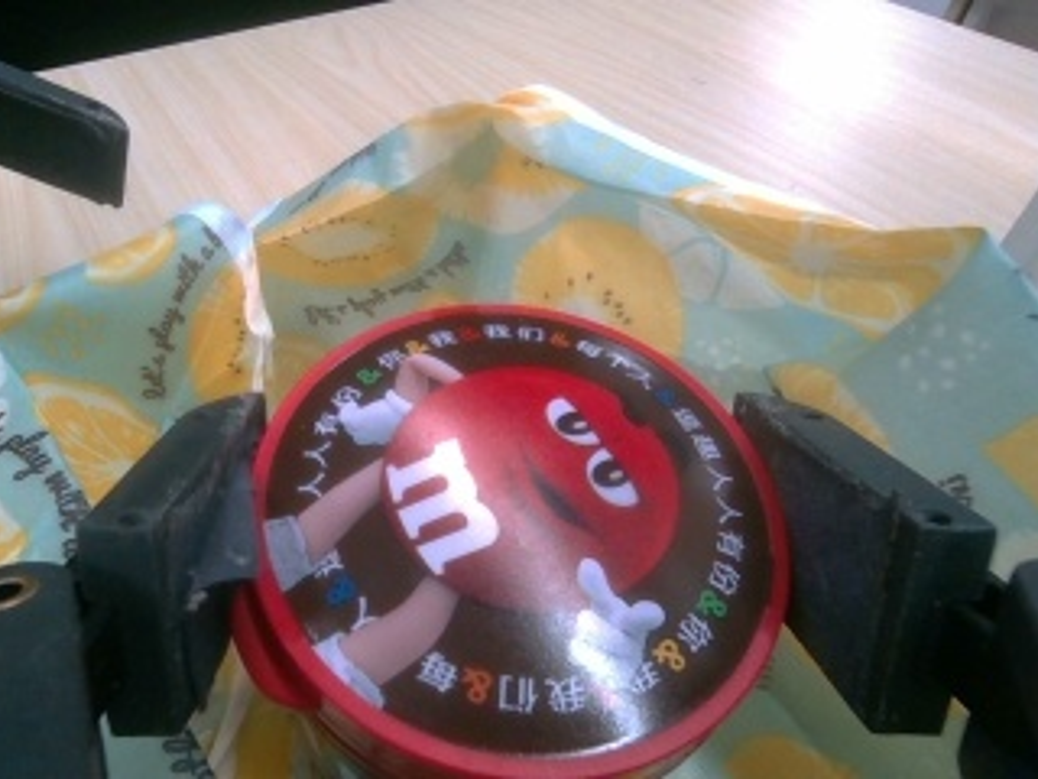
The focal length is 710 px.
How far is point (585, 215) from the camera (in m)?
0.158
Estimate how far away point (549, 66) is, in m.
0.384
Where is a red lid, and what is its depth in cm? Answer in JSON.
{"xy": [514, 608], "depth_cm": 6.8}
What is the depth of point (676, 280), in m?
0.154
